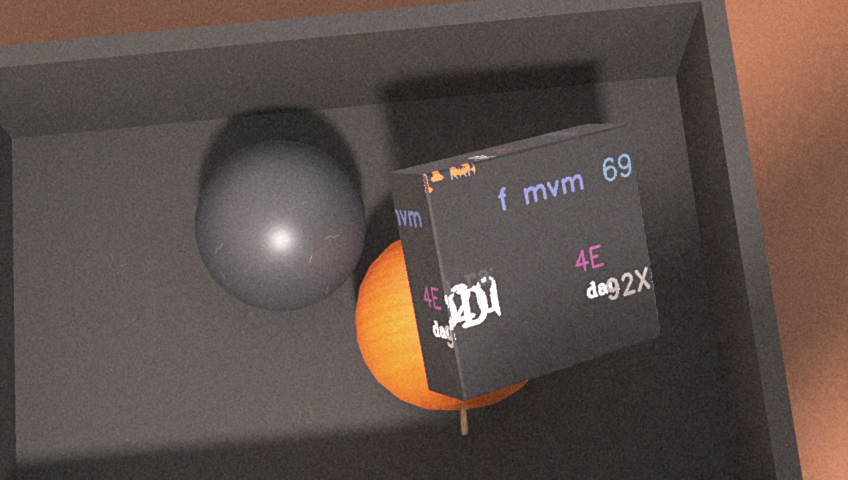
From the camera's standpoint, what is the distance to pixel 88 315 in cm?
62.0

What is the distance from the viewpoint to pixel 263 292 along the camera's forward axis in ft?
1.880

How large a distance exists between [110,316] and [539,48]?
205mm

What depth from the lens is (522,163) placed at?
512mm

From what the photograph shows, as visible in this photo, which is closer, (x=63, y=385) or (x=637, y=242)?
(x=637, y=242)

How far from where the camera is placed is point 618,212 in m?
0.532

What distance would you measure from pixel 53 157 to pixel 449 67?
0.172 metres

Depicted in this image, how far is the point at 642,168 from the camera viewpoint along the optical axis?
2.074 feet

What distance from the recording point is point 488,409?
0.605 metres

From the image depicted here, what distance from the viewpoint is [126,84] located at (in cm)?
60.0

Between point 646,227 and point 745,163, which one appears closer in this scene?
point 745,163

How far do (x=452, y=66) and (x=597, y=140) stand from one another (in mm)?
105

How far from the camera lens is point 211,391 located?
60.9 centimetres

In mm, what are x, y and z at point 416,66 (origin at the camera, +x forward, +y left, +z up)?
(609, 3, 70)

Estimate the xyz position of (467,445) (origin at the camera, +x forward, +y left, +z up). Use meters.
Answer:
(0.601, -0.017, -0.081)

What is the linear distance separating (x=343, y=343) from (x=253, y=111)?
106 millimetres

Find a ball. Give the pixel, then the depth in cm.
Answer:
[280,225], 56.1 cm

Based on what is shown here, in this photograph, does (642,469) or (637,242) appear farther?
(642,469)
